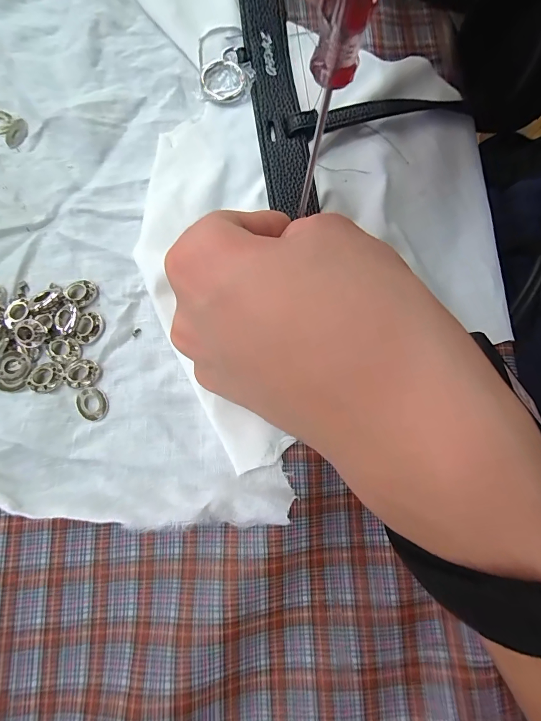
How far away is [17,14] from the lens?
19.9 centimetres

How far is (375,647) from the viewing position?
5.67 inches

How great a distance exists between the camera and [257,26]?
19.6 cm

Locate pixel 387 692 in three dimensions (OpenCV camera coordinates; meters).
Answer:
(0.051, 0.145, 0.142)

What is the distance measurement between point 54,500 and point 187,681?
94mm

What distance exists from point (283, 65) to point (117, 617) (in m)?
0.30

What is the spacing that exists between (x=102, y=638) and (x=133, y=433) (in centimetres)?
8.8

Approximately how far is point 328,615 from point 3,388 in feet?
0.62

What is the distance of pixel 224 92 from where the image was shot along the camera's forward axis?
0.19m

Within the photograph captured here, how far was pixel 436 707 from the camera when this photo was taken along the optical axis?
139 millimetres

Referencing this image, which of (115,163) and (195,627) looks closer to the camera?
(195,627)

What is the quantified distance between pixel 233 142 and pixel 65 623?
10.09 inches

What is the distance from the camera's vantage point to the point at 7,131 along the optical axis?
18.8cm

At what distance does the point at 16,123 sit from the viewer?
18.8 cm

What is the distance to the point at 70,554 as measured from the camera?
0.15 meters

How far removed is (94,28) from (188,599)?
31.3cm

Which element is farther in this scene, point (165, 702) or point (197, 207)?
point (197, 207)

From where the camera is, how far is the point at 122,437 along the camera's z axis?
15.7 cm

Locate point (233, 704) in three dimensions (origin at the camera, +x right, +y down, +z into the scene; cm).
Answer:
(-1.6, 14.7, 14.0)

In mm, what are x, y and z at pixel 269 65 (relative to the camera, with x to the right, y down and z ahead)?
(-1, -177, 195)
